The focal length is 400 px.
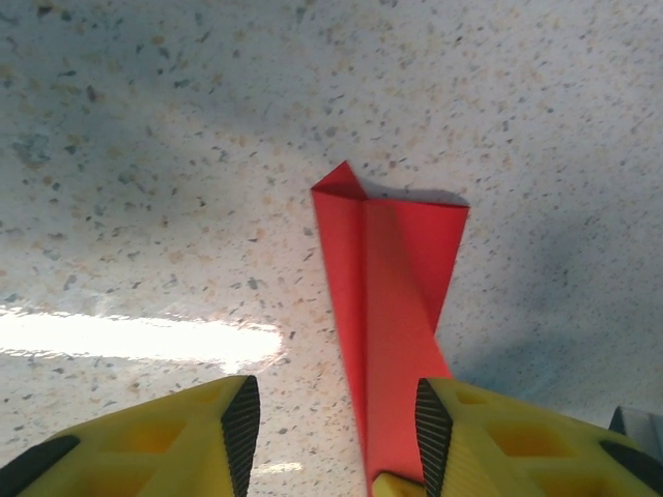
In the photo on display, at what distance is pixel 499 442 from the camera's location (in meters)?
0.069

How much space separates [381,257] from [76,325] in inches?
4.20

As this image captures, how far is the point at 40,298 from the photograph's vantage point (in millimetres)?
112

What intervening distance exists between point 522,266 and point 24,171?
8.40 inches

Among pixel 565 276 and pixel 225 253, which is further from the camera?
pixel 565 276

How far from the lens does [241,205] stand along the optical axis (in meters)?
0.130

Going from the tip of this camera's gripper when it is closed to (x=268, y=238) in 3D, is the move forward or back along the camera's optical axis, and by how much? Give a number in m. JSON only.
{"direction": "forward", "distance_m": 0.045}

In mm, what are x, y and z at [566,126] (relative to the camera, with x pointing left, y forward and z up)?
(-112, 190, 58)

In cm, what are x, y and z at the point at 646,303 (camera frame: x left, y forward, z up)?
(-24.3, 30.7, -4.3)

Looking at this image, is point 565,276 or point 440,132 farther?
point 565,276

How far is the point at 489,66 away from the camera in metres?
0.156

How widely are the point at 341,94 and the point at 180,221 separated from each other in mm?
65

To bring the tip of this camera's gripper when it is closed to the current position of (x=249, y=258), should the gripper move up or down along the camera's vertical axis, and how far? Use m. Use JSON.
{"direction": "up", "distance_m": 0.031}

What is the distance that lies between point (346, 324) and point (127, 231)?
90 mm

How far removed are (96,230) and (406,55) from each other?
0.372 ft

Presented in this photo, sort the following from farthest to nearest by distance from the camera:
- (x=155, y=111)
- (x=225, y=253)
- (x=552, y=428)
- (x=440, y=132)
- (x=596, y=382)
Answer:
(x=596, y=382) > (x=440, y=132) > (x=225, y=253) > (x=155, y=111) > (x=552, y=428)

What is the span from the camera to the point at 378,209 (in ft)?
0.503

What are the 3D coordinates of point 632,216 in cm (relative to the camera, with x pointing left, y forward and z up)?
(-18.8, 25.0, 1.9)

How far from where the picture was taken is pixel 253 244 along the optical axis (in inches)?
5.36

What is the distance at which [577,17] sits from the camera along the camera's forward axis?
16.8 centimetres

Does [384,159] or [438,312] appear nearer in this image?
[384,159]

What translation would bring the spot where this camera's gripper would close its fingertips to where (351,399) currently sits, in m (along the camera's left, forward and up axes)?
(-0.008, 0.094, -0.036)

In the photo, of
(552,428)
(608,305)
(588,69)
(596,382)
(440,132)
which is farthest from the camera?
(596,382)

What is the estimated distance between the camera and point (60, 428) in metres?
0.127

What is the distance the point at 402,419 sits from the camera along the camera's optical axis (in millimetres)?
201

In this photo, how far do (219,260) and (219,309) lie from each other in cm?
1.8

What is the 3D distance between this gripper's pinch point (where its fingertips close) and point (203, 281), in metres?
0.063
